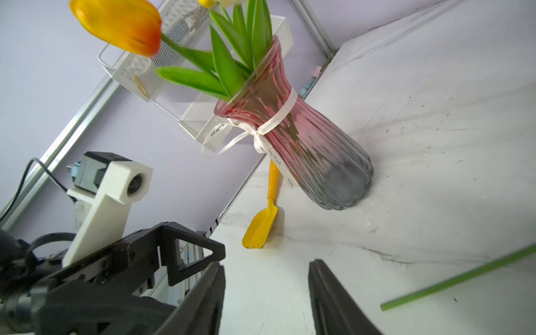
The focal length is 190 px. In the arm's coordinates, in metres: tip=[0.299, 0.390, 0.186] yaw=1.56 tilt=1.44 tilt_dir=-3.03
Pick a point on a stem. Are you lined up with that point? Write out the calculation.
Stem: pixel (445, 284)
Where the gripper would land, going straight down: below the picture
Error right in the picture: about 0.061 m
Error up in the picture: about 0.029 m
Picture right, in the arm's axes = (cos(yaw), sin(yaw)) = (cos(1.56), sin(1.56)) = (0.011, 1.000)
Picture up, in the arm's axes = (-sin(yaw), cos(yaw)) = (-1.000, 0.011)
Move = error right * picture right + error up * picture up = 0.061 * (0.011, 1.000) + 0.029 * (-1.000, 0.011) = (-0.028, 0.061) m
Goal = tip + move = (0.299, 0.390) + (-0.028, 0.061) = (0.271, 0.451) m
Distance to move = sqrt((-0.028)^2 + 0.061^2) = 0.067 m
Lined up (within 0.02 m)? 0.067 >= 0.02, so no
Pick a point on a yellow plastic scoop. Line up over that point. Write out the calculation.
Yellow plastic scoop: pixel (255, 236)
Where the gripper would land, going straight down: below the picture
Error right in the picture: about -0.170 m
Error up in the picture: about 0.167 m
Picture right, in the arm's axes = (cos(yaw), sin(yaw)) = (cos(1.56), sin(1.56)) = (0.011, 1.000)
Picture up, in the arm's axes = (-sin(yaw), cos(yaw)) = (-1.000, 0.011)
Move = error right * picture right + error up * picture up = -0.170 * (0.011, 1.000) + 0.167 * (-1.000, 0.011) = (-0.169, -0.168) m
Goal = tip + move = (0.299, 0.390) + (-0.169, -0.168) = (0.130, 0.222) m
Distance to move = sqrt((-0.169)^2 + (-0.168)^2) = 0.238 m
Lined up before moving (within 0.02 m)? 0.238 >= 0.02, so no
